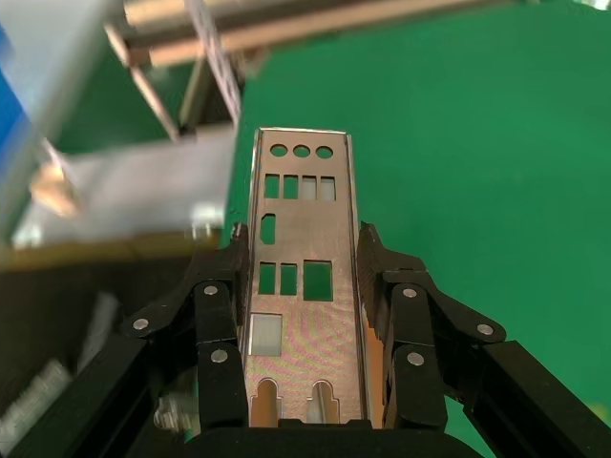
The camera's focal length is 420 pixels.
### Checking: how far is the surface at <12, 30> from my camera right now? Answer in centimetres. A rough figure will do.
I'd estimate 36 centimetres.

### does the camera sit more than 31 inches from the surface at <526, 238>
no

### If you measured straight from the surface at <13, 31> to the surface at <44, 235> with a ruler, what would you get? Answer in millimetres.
It's about 523 millimetres.

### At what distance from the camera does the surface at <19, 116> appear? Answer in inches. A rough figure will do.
Close to 10 inches.

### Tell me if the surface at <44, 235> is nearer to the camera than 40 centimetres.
no

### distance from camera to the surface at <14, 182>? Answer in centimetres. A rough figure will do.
That's 25 centimetres.

